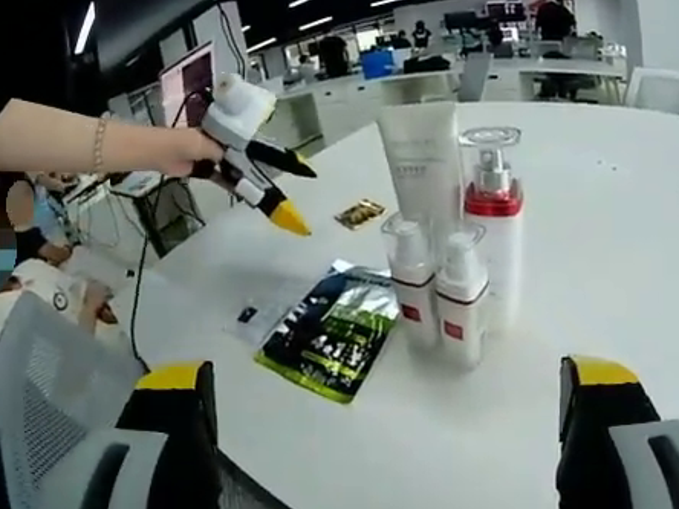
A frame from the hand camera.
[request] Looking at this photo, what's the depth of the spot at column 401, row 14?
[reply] The camera is 440.4 cm from the spot at column 401, row 14.
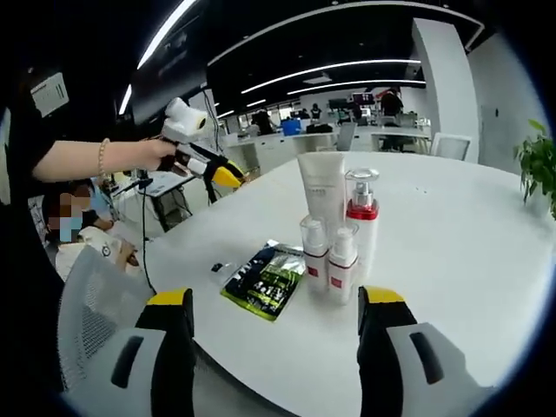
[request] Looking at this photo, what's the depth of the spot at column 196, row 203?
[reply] The camera is 217.6 cm from the spot at column 196, row 203.
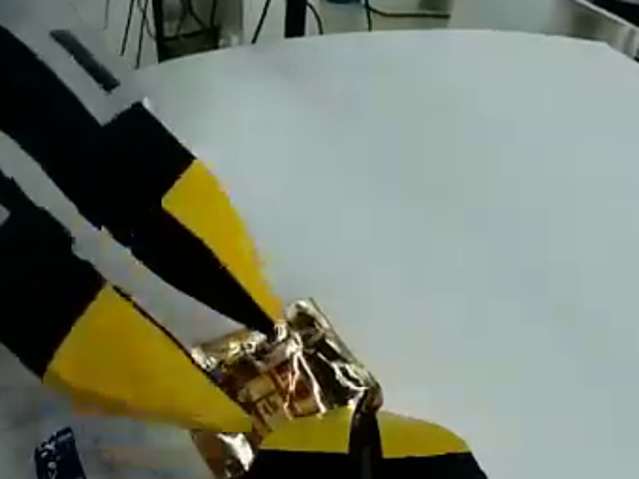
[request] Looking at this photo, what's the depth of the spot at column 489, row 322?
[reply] The camera is 15.2 cm from the spot at column 489, row 322.
